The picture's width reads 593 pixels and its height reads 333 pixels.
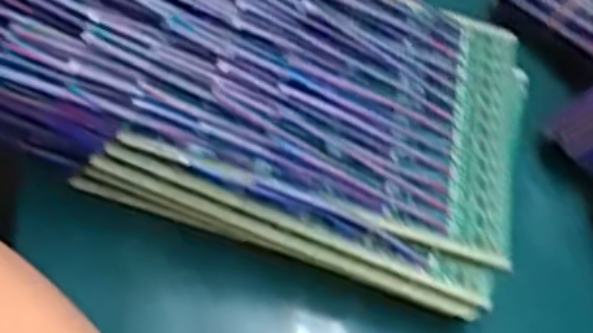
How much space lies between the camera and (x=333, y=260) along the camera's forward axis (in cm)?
42.4

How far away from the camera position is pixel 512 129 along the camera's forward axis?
49.5cm

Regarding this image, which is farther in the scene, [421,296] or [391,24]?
[391,24]

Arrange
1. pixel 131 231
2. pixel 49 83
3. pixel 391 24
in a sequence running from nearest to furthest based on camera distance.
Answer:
pixel 49 83 < pixel 131 231 < pixel 391 24

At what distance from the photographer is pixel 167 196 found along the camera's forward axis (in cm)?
42.6

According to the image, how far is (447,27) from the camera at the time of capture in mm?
525

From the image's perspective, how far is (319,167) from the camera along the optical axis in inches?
16.63

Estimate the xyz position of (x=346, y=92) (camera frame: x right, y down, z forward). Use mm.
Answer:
(25, -38, 455)

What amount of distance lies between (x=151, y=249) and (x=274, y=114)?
0.097 m

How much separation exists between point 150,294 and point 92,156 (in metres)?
0.083

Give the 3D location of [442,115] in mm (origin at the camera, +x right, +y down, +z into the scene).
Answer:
(77, -27, 478)

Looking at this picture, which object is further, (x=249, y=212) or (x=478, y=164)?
(x=478, y=164)

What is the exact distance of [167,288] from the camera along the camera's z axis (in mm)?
446

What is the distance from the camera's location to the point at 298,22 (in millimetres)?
471

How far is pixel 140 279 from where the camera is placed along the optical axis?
449 mm

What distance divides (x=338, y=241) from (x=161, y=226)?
93 mm

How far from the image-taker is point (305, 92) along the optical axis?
0.441 metres

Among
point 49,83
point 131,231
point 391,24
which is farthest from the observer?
point 391,24

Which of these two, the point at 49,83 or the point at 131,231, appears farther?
the point at 131,231

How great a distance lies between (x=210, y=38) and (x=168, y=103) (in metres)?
0.047

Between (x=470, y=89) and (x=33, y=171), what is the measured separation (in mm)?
243

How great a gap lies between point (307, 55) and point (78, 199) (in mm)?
141

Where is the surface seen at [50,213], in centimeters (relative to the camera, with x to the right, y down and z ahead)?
(-13.0, 2.5, 45.0)
